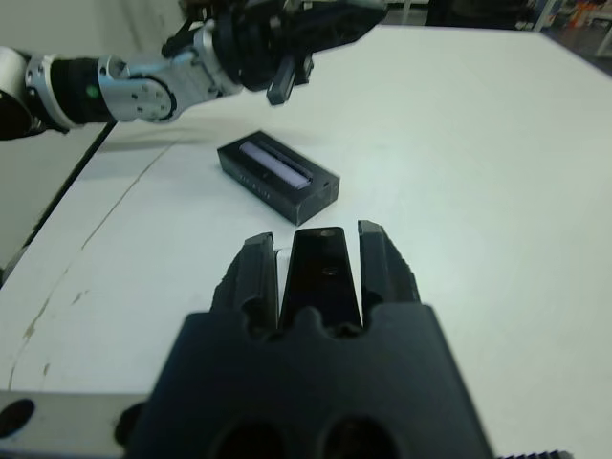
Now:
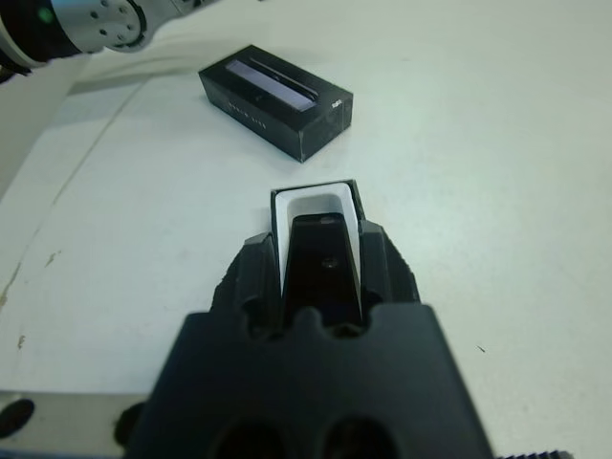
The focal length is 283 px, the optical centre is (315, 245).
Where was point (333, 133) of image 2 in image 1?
[323, 205]
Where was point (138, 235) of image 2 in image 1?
[156, 280]
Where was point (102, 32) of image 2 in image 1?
[139, 109]
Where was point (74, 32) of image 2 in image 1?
[114, 107]
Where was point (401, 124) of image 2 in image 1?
[377, 200]
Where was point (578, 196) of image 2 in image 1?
[513, 267]
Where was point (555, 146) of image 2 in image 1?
[497, 226]
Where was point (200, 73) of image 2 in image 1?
[218, 149]
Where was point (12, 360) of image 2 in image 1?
[37, 385]
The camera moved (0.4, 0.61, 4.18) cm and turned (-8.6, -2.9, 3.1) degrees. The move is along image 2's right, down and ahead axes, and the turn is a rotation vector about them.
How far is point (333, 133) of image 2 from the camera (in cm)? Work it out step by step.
In image 1: (323, 205)
Lens distortion: small
With the camera's turn undone = (323, 205) rotated by (8.6, 2.9, -3.1) degrees = (334, 159)
Parallax in y = 159 − 133 = 26 px
Pixels from centre = 159 − 245 = -86 px
Depth = (focal length × move down − pixels from centre × move ahead) / parallax = (283 × 0.61 − (-86) × 4.18) / 26 = (172.63 − (-359.48)) / 26 = 532.11 / 26 = 20.5 cm
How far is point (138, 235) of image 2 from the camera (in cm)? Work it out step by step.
In image 1: (156, 280)
Lens distortion: small
With the camera's turn undone = (156, 280) rotated by (8.6, 2.9, -3.1) degrees = (177, 245)
Parallax in x = 177 − 138 = 39 px
Pixels from centre = 177 − 315 = -138 px
Depth = (focal length × move right − pixels from centre × move ahead) / parallax = (283 × 0.4 − (-138) × 4.18) / 39 = (113.2 − (-576.84)) / 39 = 690.04 / 39 = 17.7 cm
